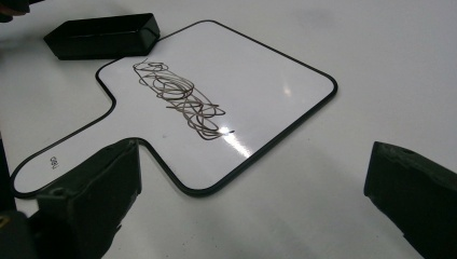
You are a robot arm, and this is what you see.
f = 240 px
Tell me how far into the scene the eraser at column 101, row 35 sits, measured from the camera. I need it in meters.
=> 0.255 meters
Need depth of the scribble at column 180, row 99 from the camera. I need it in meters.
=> 0.212 meters
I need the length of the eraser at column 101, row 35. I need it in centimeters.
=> 13.1 centimeters
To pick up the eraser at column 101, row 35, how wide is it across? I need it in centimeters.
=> 4.7 centimeters
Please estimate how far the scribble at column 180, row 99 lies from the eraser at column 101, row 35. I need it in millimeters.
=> 130 millimeters
